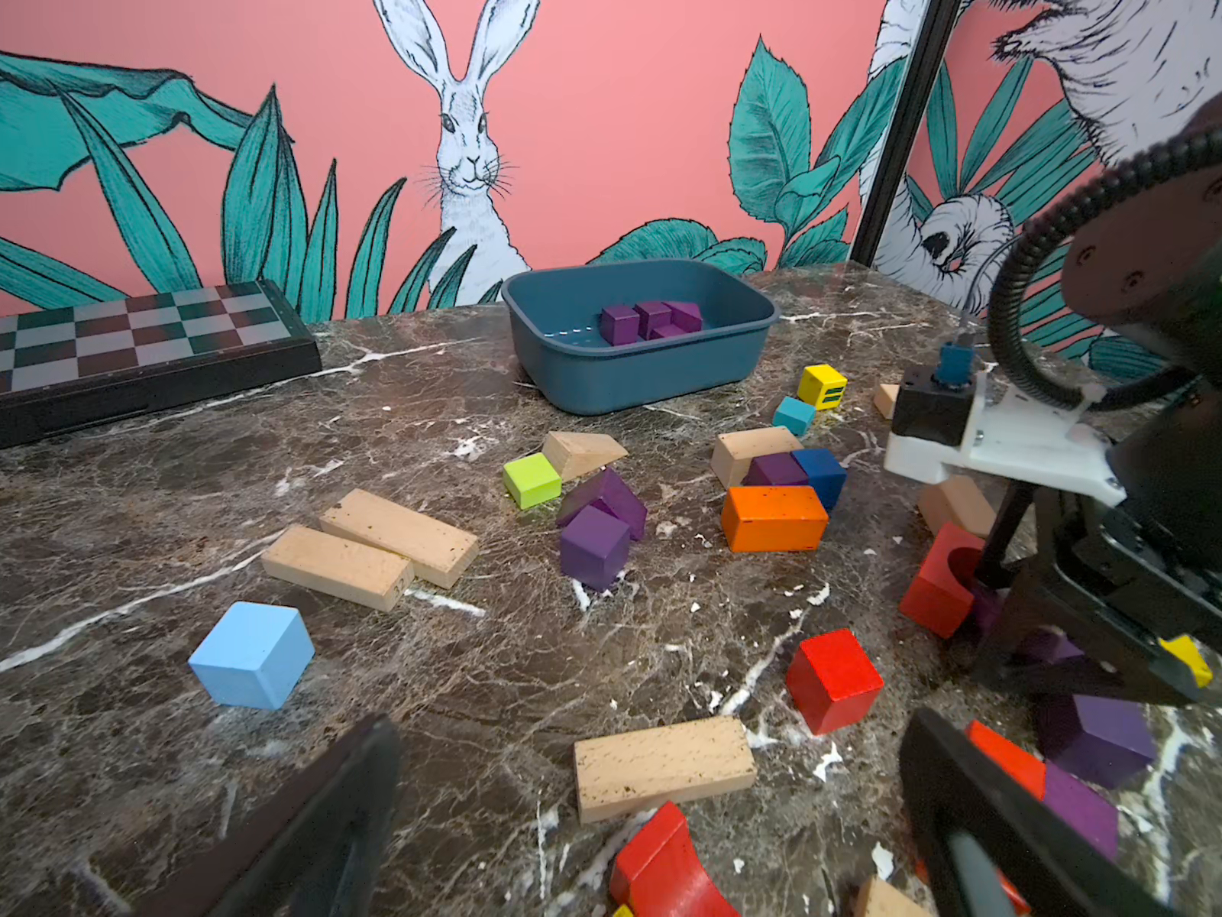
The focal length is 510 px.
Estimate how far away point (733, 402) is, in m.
0.469
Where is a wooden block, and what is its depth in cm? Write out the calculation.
Pixel: (683, 762)
Edge pixels: (578, 783), (747, 745)
Span in pixels = √((747 - 578)² + (783 - 745)²) = 173 px
True span ≈ 7.3 cm
Distance from the camera = focal length · true span / span in pixels = 510 · 7.3 / 173 = 21.5 cm
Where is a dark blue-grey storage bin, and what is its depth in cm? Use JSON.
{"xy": [591, 377], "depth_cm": 40.5}
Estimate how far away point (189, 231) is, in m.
0.456
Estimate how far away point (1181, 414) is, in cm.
18.3
